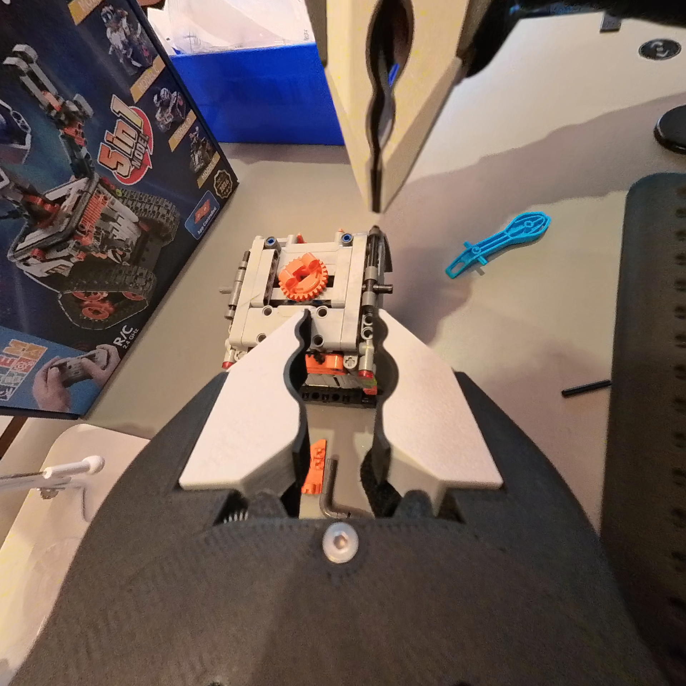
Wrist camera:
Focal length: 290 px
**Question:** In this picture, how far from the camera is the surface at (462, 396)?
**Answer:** Around 8.4 cm.

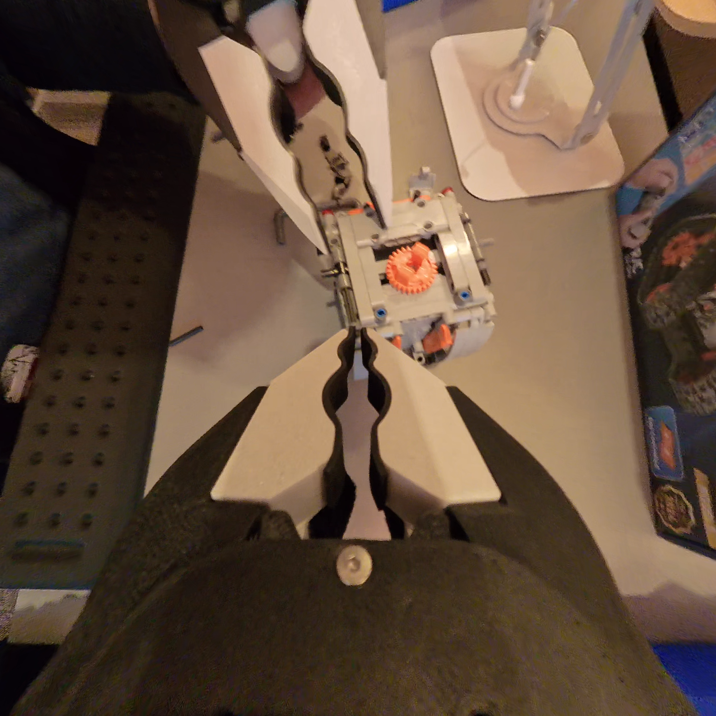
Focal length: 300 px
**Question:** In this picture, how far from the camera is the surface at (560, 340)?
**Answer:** Around 27.0 cm.

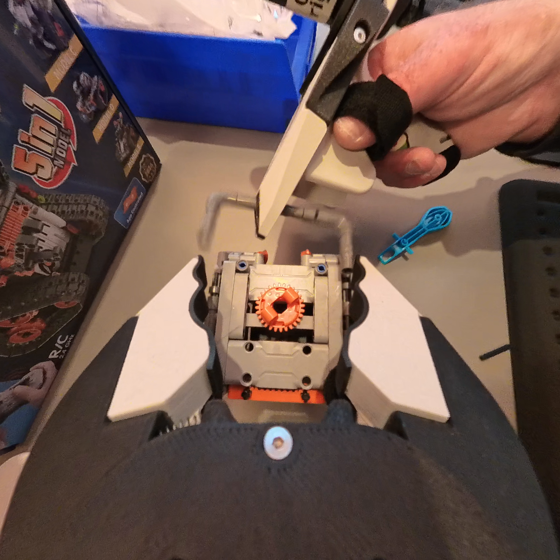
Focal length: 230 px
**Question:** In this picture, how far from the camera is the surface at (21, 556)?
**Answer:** Around 3.9 cm.

